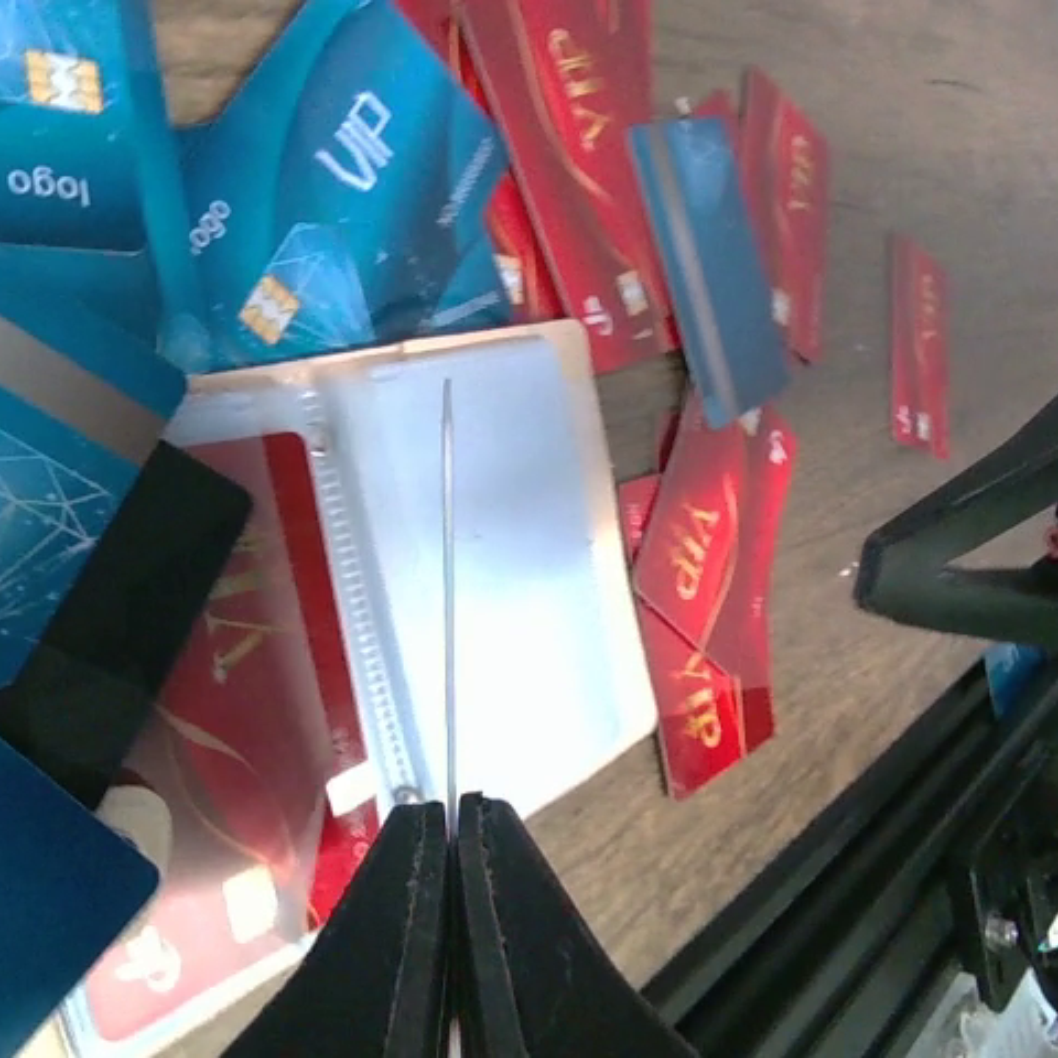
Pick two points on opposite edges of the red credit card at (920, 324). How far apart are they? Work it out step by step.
True size ≈ 8.4 cm
Opposite edges: (920, 247), (920, 446)
Size in the image = 446 − 247 = 199 px
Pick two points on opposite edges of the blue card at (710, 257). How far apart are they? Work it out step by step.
True size ≈ 8.5 cm
Opposite edges: (675, 121), (750, 408)
Size in the image = √((750 − 675)² + (408 − 121)²) = 297 px
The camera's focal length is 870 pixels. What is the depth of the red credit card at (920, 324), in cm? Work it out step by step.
Distance from the camera = focal length × true size / size in the image = 870 × 8.4 / 199 = 36.7 cm
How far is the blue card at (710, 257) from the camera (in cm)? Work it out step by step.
Distance from the camera = focal length × true size / size in the image = 870 × 8.5 / 297 = 24.9 cm
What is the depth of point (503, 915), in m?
0.065
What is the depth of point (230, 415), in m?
0.147
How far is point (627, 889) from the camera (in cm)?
21.6
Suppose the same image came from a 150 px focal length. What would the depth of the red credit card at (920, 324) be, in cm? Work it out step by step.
Distance from the camera = focal length × true size / size in the image = 150 × 8.4 / 199 = 6.3 cm
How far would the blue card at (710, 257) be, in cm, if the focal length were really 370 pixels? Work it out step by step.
Distance from the camera = focal length × true size / size in the image = 370 × 8.5 / 297 = 10.6 cm
